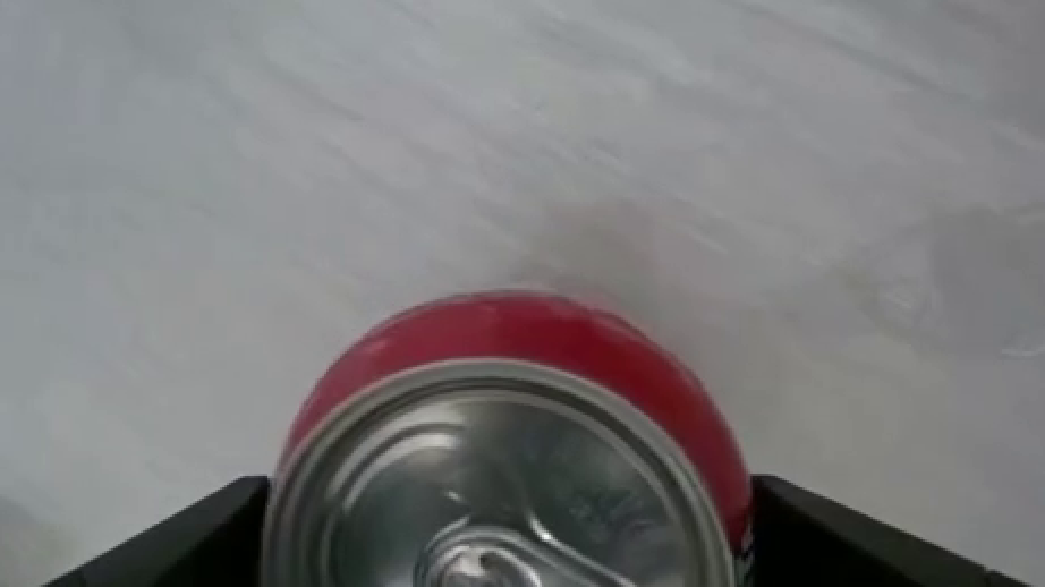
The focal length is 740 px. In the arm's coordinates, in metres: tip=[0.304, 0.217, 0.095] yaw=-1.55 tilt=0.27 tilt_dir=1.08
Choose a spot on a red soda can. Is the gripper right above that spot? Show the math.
Red soda can: pixel (504, 581)
Going straight down, the gripper lands at: (512, 510)
Error right in the picture ≈ 0.002 m
Error up in the picture ≈ 0.000 m
Picture right, in the arm's axes = (cos(yaw), sin(yaw)) = (cos(-1.55), sin(-1.55)) = (0.021, -1.000)
Picture up, in the arm's axes = (-sin(yaw), cos(yaw)) = (1.000, 0.021)
Move = error right × picture right + error up × picture up = 0.002 × (0.021, -1.000) + 0.000 × (1.000, 0.021) = (0.000, -0.002) m
New position = tip + move = (0.304, 0.217) + (0.000, -0.002) = (0.304, 0.215) m
Length of the move = √(0.000² + (-0.002)²) = 0.002 m
Lined up (within 0.02 m)? 0.002 < 0.02, so yes
